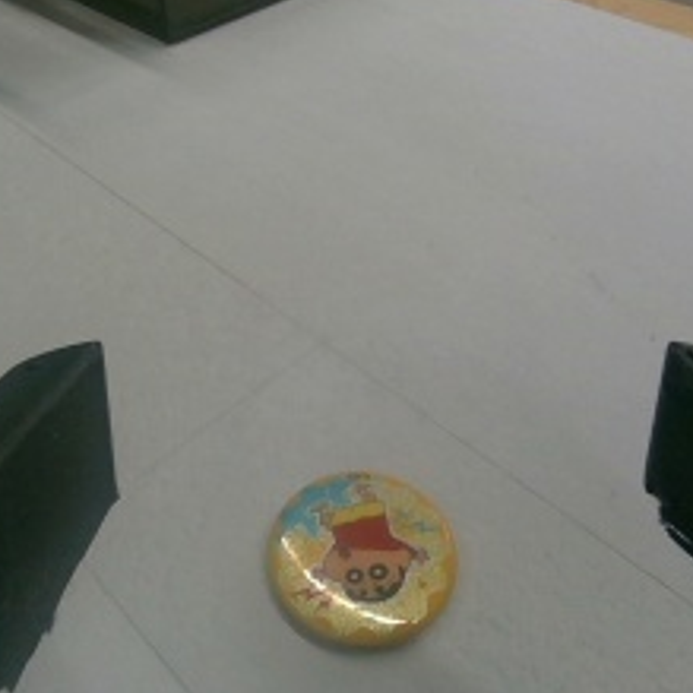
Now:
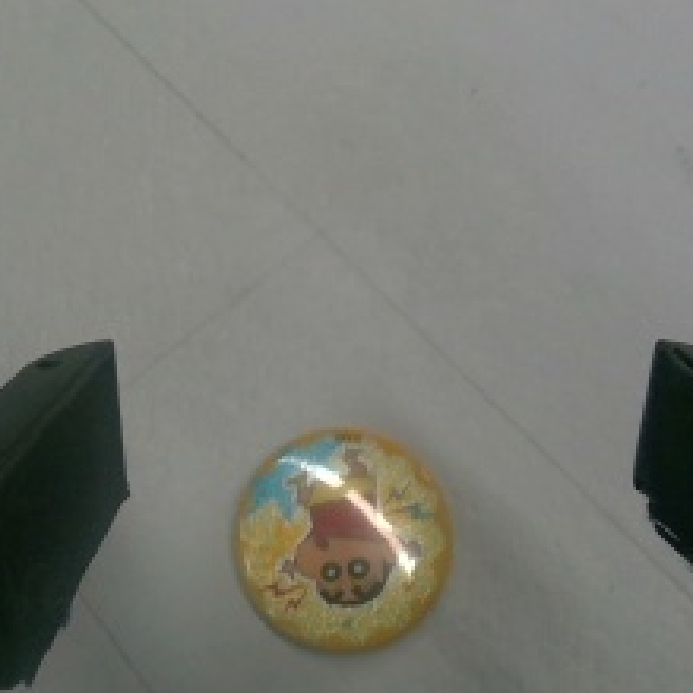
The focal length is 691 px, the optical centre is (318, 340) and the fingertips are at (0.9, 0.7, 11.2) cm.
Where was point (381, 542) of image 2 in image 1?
[395, 550]
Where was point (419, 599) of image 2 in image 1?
[434, 593]
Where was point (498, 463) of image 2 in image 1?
[487, 494]
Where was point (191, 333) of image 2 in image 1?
[222, 414]
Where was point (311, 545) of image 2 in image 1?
[335, 556]
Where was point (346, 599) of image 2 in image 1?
[370, 597]
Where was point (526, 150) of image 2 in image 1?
[475, 280]
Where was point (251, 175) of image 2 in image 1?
[265, 306]
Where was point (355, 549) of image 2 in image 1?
[374, 556]
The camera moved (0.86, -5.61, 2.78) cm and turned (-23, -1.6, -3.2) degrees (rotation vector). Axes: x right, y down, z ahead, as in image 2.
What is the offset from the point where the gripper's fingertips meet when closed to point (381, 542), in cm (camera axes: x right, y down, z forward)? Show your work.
In image 1: (395, 550)
Lens distortion: small
Without the rotation = (395, 550) rotated by (23, 1.6, 3.2) degrees = (408, 271)
Disparity in y = 271 - 542 = -271 px
Pixels from centre = 271 - 340 = -69 px
Depth = (focal length * move down - pixels from centre * move ahead) / disparity = (691 * (-5.61) - (-69) * 2.78) / (-271) = (-3876.51 - (-191.82)) / (-271) = -3684.69 / (-271) = 13.6 cm
Right of the camera = (x - centre x) * depth / focal length = (381 - 318) * 13.6 / 691 = 1.2 cm
Down from the camera = (y - centre y) * depth / focal length = (542 - 340) * 13.6 / 691 = 4.0 cm
Offset = (right, down, depth) - fingertips = (1.2, 4.0, 13.6) - (0.9, 0.7, 11.2) = (0.3, 3.3, 2.4) cm
Would the fingertips close on that exact spot? no
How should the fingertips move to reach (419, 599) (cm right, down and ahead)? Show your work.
In image 1: (434, 593)
Lens distortion: small
Without the rotation = (434, 593) rotated by (23, 1.6, 3.2) degrees = (440, 312)
Disparity in y = 312 - 599 = -287 px
Pixels from centre = 312 - 340 = -28 px
Depth = (focal length * move down - pixels from centre * move ahead) / disparity = (691 * (-5.61) - (-28) * 2.78) / (-287) = (-3876.51 - (-77.84)) / (-287) = -3798.67 / (-287) = 13.2 cm
Right of the camera = (x - centre x) * depth / focal length = (419 - 318) * 13.2 / 691 = 1.9 cm
Down from the camera = (y - centre y) * depth / focal length = (599 - 340) * 13.2 / 691 = 4.9 cm
Offset = (right, down, depth) - fingertips = (1.9, 4.9, 13.2) - (0.9, 0.7, 11.2) = (1.0, 4.2, 2.0) cm
Would the fingertips close on that exact spot? no
